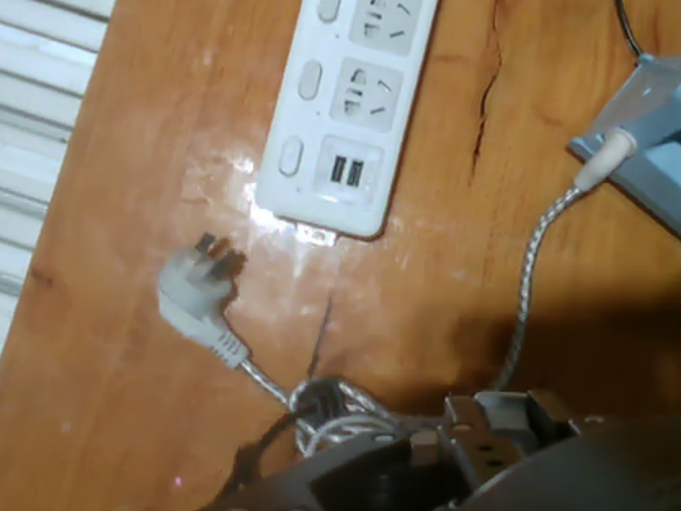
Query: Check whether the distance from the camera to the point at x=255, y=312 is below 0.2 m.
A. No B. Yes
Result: A.
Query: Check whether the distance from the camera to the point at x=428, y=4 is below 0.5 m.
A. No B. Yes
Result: B.
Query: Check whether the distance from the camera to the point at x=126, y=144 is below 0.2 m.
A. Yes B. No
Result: B.
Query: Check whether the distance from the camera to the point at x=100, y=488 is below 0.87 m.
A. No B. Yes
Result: B.
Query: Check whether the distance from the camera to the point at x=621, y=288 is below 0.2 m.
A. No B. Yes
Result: A.
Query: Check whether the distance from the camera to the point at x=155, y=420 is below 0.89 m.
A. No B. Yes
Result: B.
